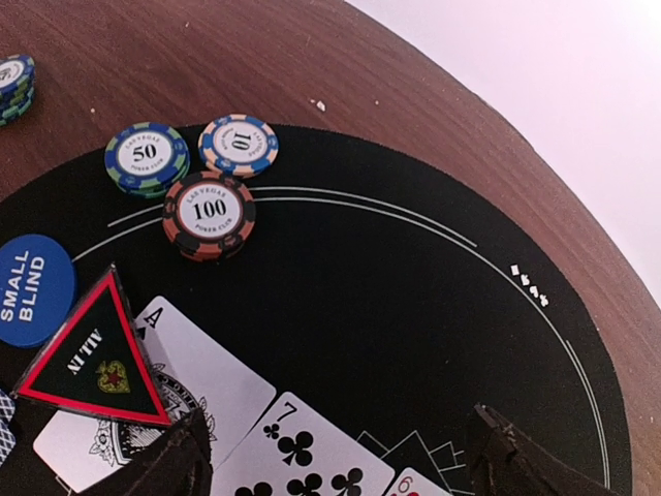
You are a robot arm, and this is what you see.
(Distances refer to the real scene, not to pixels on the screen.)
The straight-line distance between pixel [511, 73] and pixel [333, 358] is 31 cm.
Of pixel [501, 437] and pixel [516, 348], the camera is farther from pixel [516, 348].
From where the picture was taken, pixel [511, 73] is about 29 cm away.
